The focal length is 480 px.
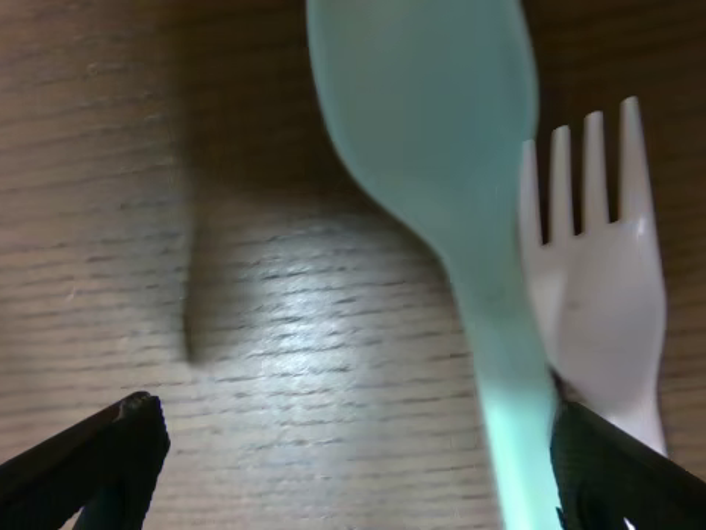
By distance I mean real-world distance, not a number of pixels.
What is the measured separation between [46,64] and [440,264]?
0.265 feet

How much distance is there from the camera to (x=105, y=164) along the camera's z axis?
0.296 feet

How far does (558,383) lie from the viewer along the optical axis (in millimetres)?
101

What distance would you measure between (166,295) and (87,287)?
1.8 cm

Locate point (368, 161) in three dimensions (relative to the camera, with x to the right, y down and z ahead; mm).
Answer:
(3, -19, 86)

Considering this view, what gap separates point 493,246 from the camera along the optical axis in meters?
0.090

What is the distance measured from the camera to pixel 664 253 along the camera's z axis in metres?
0.090

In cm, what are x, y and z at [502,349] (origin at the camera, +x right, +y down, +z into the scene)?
(3.1, 1.8, 9.9)

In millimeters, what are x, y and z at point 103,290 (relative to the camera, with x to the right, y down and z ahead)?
(-54, 6, 102)

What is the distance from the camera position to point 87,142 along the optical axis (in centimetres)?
8.9

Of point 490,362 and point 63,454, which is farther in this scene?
point 490,362

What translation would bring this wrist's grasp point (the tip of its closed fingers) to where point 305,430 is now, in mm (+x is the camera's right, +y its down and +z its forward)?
(-11, 5, 19)

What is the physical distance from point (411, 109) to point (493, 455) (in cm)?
8.2

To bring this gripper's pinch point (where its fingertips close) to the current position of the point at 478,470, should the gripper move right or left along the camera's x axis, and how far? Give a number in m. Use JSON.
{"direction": "right", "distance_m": 0.031}

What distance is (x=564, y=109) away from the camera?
0.081 metres

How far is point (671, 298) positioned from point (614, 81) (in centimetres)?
4.5

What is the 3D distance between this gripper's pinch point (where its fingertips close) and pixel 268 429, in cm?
2.9

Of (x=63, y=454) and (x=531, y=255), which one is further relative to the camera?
(x=531, y=255)

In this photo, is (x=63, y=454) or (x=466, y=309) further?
(x=466, y=309)

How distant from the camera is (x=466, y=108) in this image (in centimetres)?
8.0

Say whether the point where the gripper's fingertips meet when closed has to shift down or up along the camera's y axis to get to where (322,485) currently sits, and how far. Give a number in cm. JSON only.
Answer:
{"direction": "down", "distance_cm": 2.2}

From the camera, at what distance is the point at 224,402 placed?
0.368ft

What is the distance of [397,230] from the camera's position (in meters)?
0.092

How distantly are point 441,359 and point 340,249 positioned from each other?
0.109 ft

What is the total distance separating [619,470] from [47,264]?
0.371 ft
